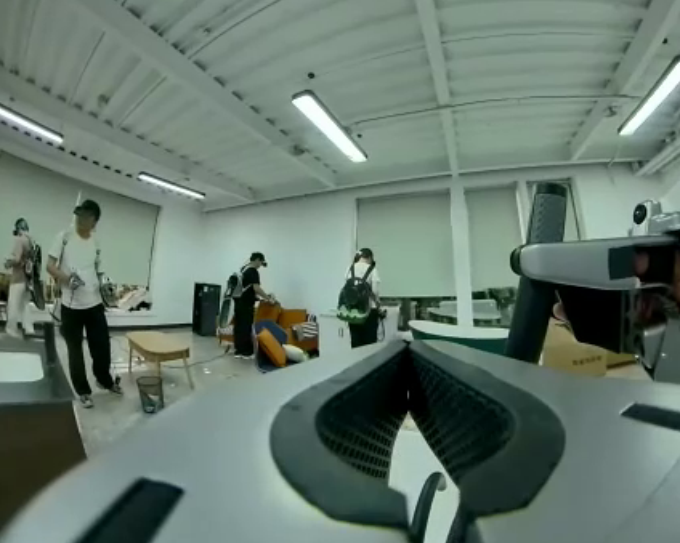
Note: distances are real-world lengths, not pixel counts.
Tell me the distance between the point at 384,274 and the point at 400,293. 38 cm
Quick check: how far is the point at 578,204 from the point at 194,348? 618 cm
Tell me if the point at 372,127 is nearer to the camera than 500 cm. Yep
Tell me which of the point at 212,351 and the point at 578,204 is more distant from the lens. The point at 212,351
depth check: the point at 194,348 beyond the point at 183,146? Yep
